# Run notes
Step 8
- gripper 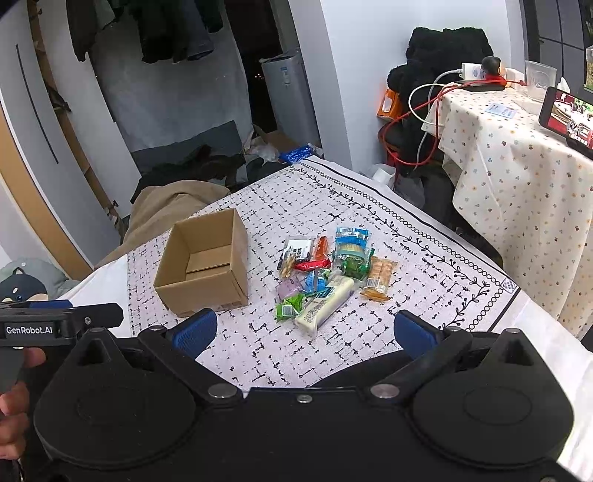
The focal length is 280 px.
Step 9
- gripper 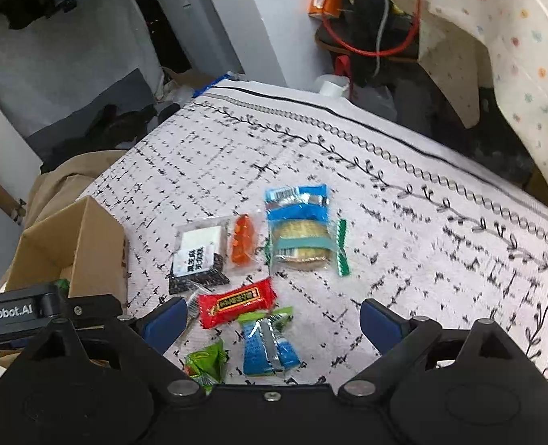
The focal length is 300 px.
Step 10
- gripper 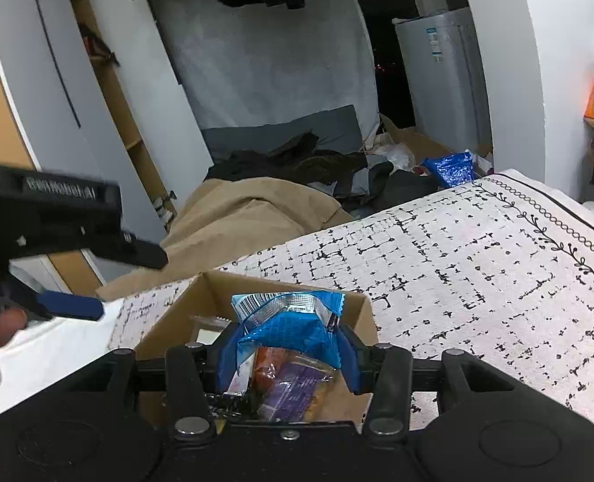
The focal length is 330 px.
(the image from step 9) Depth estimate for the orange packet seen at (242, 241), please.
Somewhere near 286 millimeters.

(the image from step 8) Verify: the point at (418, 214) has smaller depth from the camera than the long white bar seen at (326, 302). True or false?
false

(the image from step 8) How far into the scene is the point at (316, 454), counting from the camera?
39 millimeters, roughly.

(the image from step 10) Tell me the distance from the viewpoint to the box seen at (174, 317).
249 millimeters from the camera.

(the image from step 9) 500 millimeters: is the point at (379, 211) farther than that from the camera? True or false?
false

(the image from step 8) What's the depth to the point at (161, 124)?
I'd say 1739 millimeters.

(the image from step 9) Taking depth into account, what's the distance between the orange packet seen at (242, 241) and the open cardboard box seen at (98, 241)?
Close to 172 millimeters.

